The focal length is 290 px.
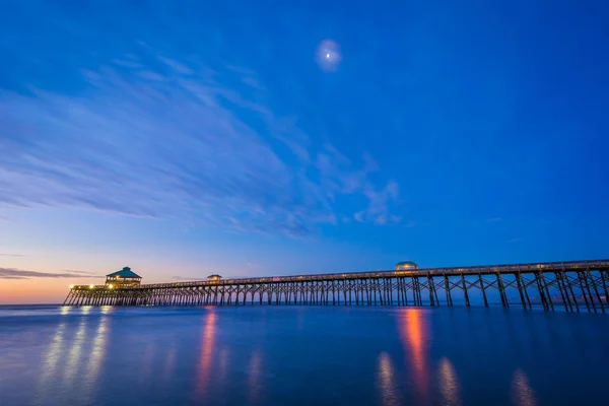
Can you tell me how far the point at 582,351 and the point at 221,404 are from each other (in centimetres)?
1610

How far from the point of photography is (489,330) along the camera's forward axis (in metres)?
20.4

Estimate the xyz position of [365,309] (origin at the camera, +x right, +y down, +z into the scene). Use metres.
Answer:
(11.33, 19.57, 52.88)

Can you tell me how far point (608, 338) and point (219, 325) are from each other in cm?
2754

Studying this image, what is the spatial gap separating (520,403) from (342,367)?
17.8 ft

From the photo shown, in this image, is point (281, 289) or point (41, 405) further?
point (281, 289)

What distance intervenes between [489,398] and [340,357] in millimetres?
6203

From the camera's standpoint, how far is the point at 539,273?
125ft

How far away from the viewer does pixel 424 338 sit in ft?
55.7

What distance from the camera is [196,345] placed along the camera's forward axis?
15.7 m

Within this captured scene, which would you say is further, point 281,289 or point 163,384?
point 281,289

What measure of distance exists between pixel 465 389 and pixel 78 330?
2955 cm

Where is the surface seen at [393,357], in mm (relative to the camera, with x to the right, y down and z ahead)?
(3730, 6501, 12039)

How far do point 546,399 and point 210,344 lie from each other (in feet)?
47.9

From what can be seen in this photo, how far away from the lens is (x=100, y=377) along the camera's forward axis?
983cm

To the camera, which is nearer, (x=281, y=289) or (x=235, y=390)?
(x=235, y=390)

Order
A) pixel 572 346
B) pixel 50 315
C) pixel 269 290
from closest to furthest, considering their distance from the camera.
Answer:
1. pixel 572 346
2. pixel 50 315
3. pixel 269 290

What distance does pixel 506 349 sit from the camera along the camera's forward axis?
44.7 ft

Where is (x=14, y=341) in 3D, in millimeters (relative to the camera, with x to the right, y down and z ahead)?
(-18956, 9063, 18750)

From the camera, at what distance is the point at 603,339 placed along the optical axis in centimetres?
1634

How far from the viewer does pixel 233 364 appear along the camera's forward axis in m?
11.2

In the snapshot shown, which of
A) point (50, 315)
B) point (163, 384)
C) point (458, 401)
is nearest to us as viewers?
point (458, 401)

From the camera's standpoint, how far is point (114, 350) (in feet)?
48.1
